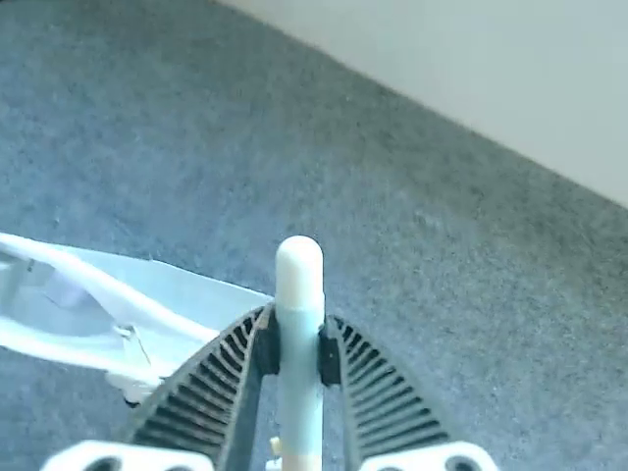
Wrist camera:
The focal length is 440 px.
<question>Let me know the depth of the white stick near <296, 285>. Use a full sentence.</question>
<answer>Along the camera's viewing axis, the white stick near <296, 285> is 12.0 cm out.</answer>
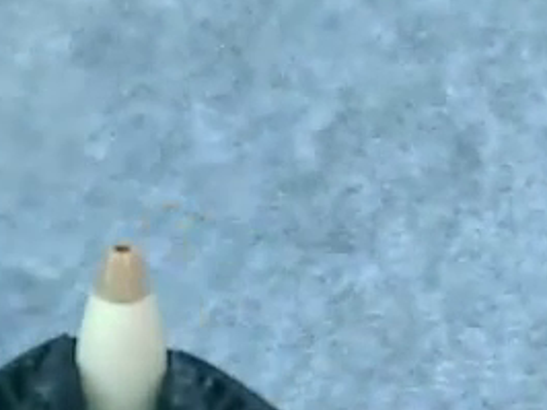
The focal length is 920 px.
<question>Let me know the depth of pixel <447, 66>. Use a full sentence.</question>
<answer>Along the camera's viewing axis, pixel <447, 66> is 17.7 cm out.</answer>
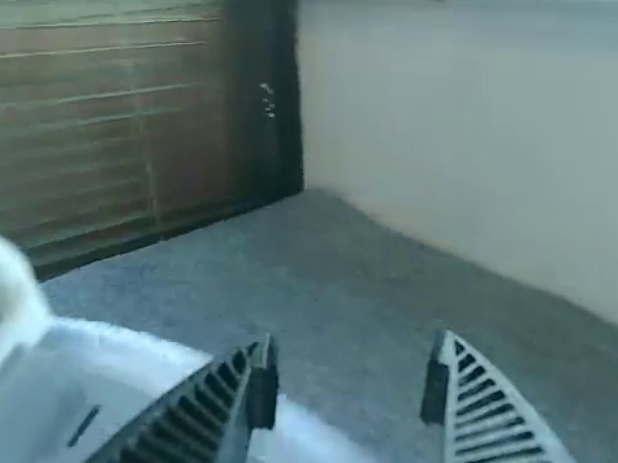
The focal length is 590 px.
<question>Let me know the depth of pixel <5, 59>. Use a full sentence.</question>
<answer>Along the camera's viewing axis, pixel <5, 59> is 55.3 cm out.</answer>
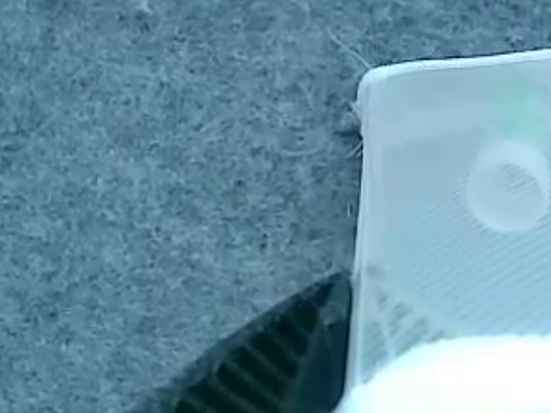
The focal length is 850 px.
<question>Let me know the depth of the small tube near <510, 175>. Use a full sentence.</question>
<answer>Along the camera's viewing axis, the small tube near <510, 175> is 23.7 cm out.</answer>
